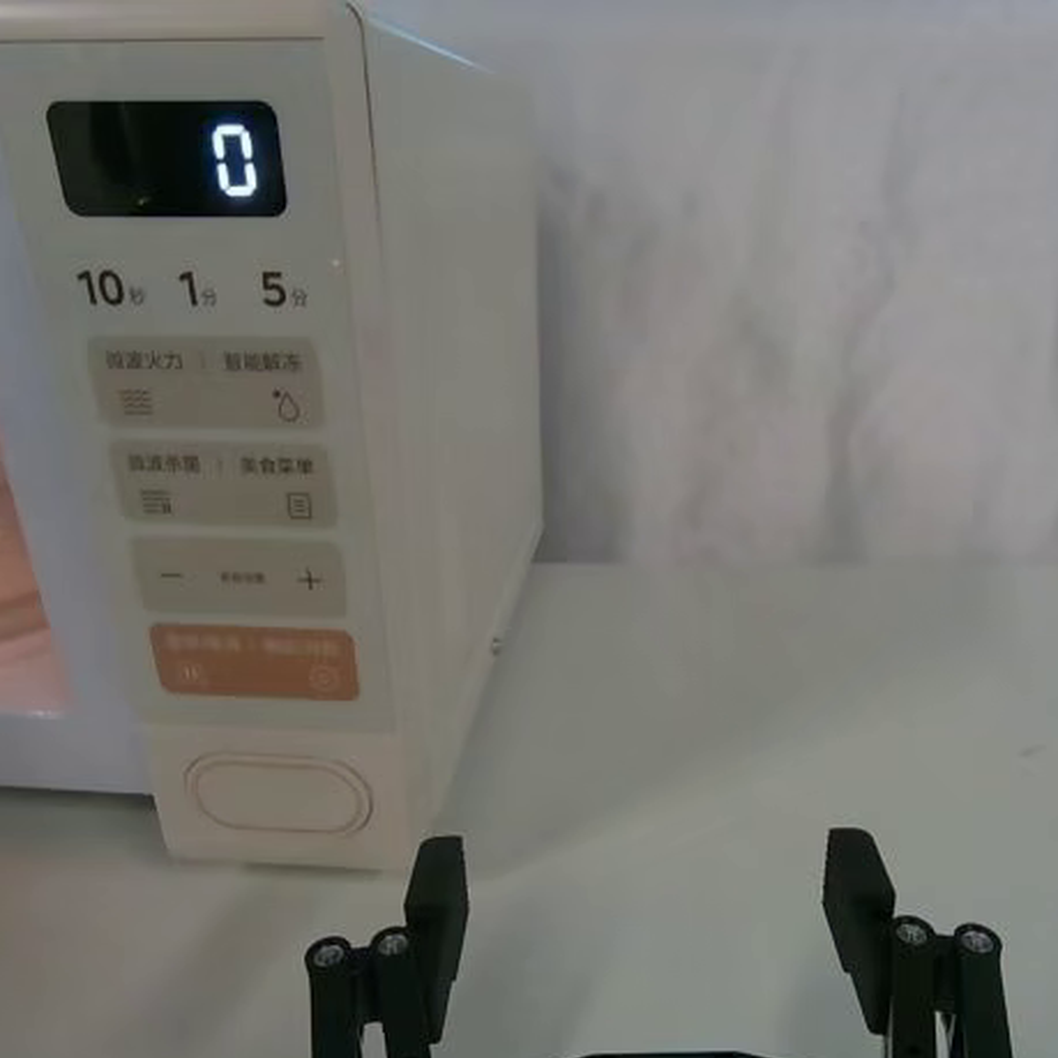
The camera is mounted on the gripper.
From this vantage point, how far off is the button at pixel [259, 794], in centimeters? It's about 27.4 cm away.
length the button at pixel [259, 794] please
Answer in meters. Somewhere around 0.057 m.
